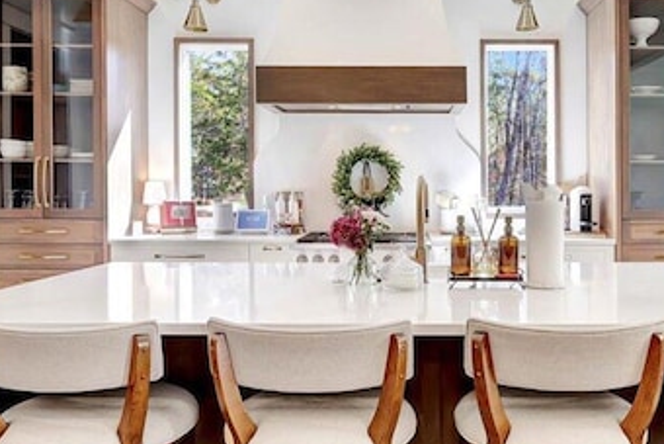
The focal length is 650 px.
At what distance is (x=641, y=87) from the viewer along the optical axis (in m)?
3.89

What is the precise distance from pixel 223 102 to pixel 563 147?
7.88 feet

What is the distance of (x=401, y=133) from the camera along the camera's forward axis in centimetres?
449

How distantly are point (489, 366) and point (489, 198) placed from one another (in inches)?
125

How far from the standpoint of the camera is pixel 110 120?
4038mm

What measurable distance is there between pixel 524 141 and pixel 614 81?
0.79 metres

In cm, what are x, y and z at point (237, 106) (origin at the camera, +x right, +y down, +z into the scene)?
(-65, -81, 460)

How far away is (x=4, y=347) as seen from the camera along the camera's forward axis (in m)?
1.57

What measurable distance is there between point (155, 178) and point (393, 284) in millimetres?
2889

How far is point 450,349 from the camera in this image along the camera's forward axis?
1916 mm

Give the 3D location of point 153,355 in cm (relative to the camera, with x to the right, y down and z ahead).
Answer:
(-42, 31, 161)

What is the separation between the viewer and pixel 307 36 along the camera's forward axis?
364 cm

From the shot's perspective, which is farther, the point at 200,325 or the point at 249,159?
the point at 249,159

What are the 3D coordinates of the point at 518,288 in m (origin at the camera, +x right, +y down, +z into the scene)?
(0.62, 0.22, 2.12)

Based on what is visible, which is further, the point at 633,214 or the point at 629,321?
the point at 633,214

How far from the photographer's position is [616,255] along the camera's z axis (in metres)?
3.87

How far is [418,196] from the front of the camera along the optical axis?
7.53 feet

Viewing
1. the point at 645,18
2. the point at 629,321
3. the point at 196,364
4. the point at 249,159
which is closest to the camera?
the point at 629,321

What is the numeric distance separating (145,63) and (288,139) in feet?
3.62

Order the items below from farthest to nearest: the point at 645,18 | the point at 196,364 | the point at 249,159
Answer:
the point at 249,159 > the point at 645,18 > the point at 196,364

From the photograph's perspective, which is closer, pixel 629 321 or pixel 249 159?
pixel 629 321

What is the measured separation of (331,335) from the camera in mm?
1474

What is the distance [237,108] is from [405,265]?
2.79m
